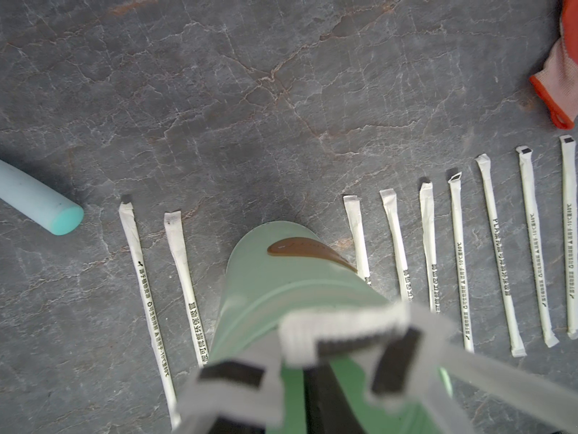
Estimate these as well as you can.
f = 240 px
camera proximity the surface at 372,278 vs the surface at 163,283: The surface at 163,283
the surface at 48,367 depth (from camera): 0.220 m
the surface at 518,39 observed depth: 0.253 m
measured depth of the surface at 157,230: 0.220 m
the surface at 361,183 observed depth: 0.247 m
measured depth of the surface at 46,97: 0.191 m
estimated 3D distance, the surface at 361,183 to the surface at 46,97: 0.283 m
